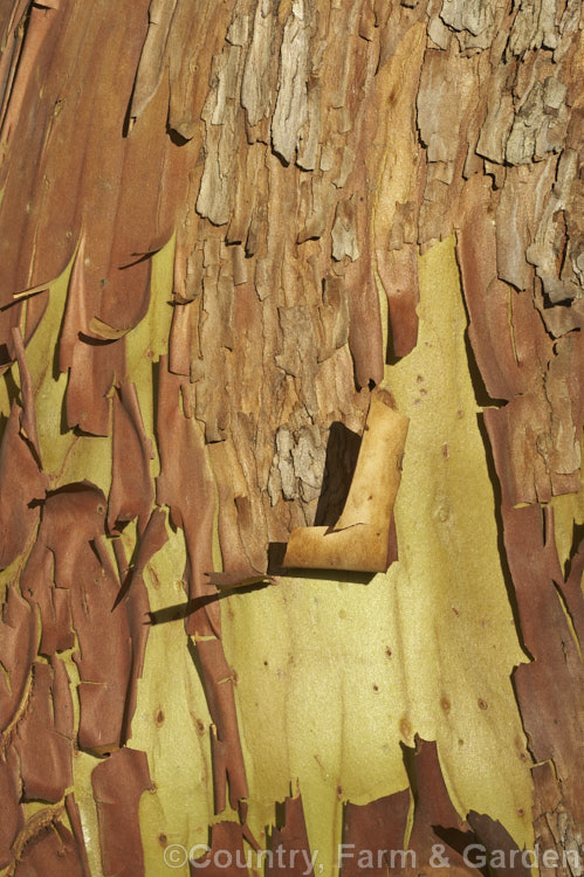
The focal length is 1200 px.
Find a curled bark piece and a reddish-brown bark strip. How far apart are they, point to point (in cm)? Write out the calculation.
Curled bark piece: at (362, 501), depth: about 52.2 cm
Reddish-brown bark strip: at (196, 579), depth: about 55.2 cm
Difference in the image plane: about 8.4 cm
Depth difference = 55.2 - 52.2 = 3.0 cm
Straight-line distance = sqrt(difference in the image plane^2 + depth difference^2) = sqrt(8.4^2 + 3.0^2) = 8.9 cm
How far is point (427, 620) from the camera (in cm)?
52.7
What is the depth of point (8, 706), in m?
0.581
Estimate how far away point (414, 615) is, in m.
0.528
